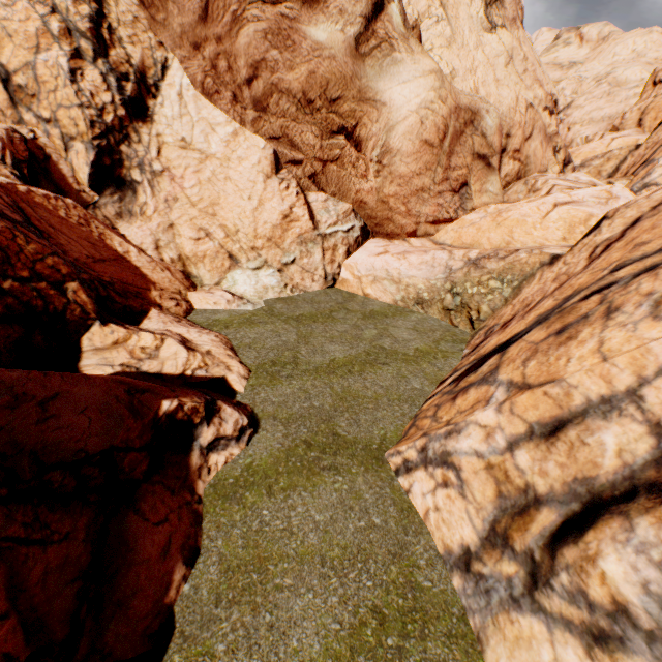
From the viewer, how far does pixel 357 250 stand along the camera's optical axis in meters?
15.9

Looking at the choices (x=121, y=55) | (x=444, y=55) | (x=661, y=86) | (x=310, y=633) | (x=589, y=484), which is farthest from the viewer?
(x=661, y=86)

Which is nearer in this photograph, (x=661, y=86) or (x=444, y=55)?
(x=444, y=55)

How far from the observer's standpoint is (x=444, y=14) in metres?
17.6

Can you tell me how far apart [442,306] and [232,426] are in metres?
9.44

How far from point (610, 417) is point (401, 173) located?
44.7 feet

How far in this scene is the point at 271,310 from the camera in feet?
39.8

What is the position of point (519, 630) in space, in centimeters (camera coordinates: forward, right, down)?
(409, 233, 370)

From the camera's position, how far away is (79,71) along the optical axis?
12.1 metres

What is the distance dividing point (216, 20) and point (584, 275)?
51.8ft

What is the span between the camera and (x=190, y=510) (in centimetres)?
534

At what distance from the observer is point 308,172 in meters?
15.2

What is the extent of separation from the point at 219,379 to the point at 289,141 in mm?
11404

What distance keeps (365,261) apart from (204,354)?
28.7ft

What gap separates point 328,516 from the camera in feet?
18.3

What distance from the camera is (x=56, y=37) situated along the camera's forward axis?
11.9m

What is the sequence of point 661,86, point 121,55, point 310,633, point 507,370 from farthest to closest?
1. point 661,86
2. point 121,55
3. point 507,370
4. point 310,633

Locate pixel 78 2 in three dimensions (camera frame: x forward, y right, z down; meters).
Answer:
(11.97, -9.14, -11.88)

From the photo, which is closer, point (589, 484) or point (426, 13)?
point (589, 484)

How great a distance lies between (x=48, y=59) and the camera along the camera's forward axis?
464 inches

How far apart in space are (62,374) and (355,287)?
11.0 metres

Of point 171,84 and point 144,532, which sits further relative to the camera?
point 171,84

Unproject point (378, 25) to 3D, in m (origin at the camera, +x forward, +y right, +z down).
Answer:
(13.54, 1.93, -12.50)
